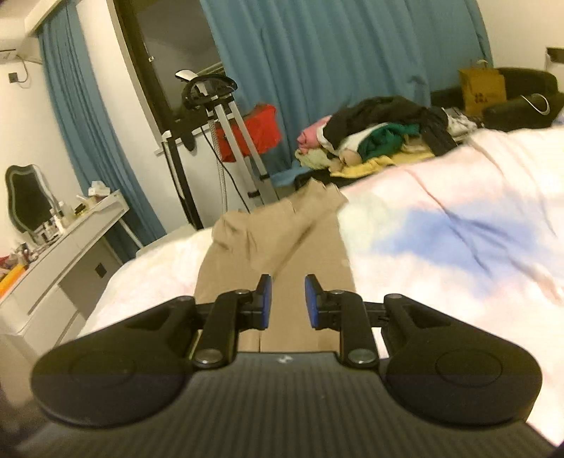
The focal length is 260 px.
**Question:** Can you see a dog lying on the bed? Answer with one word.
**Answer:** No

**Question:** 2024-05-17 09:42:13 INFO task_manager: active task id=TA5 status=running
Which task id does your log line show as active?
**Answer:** TA5

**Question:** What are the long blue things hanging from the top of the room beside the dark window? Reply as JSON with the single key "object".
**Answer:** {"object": "curtains"}

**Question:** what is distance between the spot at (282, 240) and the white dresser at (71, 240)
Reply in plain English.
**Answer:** roughly 1251 mm

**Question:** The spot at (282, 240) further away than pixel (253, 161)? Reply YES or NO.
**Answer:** NO

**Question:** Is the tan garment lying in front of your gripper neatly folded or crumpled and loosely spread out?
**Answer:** The tan garment is crumpled and loosely spread out.

